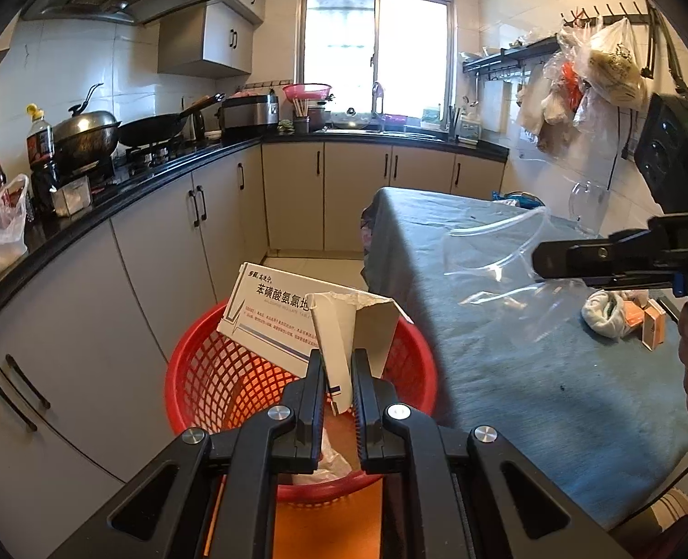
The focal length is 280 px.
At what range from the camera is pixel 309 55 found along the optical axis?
1.579m

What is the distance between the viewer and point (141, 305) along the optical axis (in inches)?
22.64

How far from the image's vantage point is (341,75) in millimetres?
1658

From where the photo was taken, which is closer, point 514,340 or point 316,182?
point 514,340

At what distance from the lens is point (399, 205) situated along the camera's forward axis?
1.746 ft

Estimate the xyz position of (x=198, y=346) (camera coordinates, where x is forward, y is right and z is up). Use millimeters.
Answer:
(216, -127, -58)

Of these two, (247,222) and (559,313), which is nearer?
(559,313)

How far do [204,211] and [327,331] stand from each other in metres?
0.951

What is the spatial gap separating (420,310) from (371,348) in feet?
0.552

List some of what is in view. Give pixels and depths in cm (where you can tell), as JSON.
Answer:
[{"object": "orange stool", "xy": [327, 528]}, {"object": "red mesh basket", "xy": [203, 374]}, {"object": "black counter", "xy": [135, 186], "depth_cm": 50.3}, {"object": "grey-blue cloth", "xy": [524, 369], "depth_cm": 19.7}, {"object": "flattened white medicine box", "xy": [289, 319], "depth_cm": 14.6}, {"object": "clear bag", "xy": [501, 254]}]

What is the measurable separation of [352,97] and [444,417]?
2117mm

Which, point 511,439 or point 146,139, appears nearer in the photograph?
point 511,439

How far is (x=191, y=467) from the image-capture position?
50 millimetres

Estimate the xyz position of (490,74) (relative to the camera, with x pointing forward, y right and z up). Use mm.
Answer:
(1293, 971, 1358)

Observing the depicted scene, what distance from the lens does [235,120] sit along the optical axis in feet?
4.269

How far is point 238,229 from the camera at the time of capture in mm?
1234

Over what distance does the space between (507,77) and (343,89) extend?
1.149m

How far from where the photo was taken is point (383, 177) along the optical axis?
1487mm
